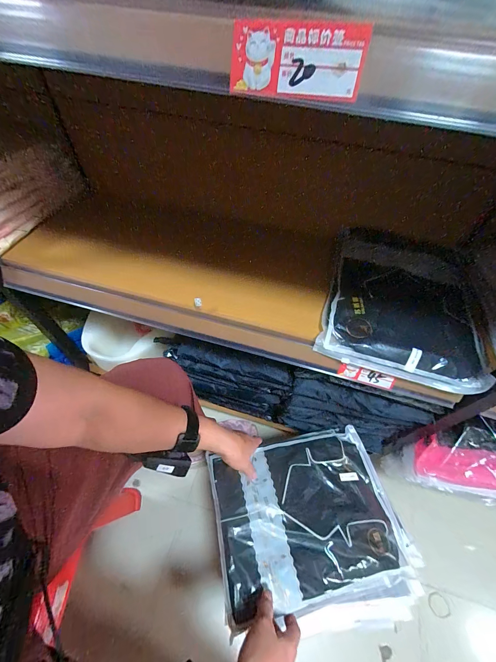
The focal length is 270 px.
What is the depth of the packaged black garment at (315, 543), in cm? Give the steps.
Opposite edges: (306, 433), (330, 630)
Actual size ≈ 37.1 cm
Size in the image = √((330 - 306)² + (630 - 433)²) = 198 px
Distance = focal length × actual size / size in the image = 270 × 37.1 / 198 = 50.6 cm
